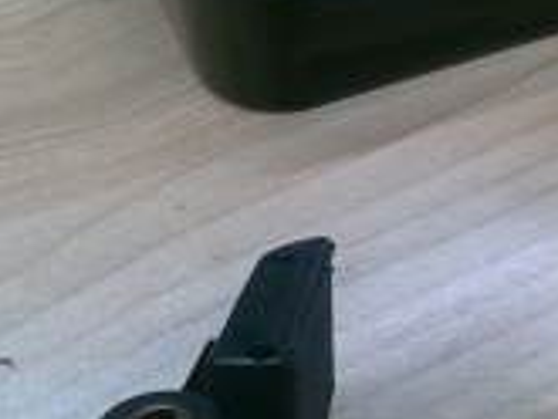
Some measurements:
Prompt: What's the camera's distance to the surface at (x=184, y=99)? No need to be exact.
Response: Around 15cm.

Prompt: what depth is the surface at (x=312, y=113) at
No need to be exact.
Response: Around 15cm.

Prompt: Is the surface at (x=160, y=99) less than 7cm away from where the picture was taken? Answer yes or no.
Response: No.

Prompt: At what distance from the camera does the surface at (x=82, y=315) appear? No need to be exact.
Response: Around 13cm.

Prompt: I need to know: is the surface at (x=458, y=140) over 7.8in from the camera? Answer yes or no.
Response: No.

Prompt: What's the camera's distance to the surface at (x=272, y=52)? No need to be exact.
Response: Around 14cm.

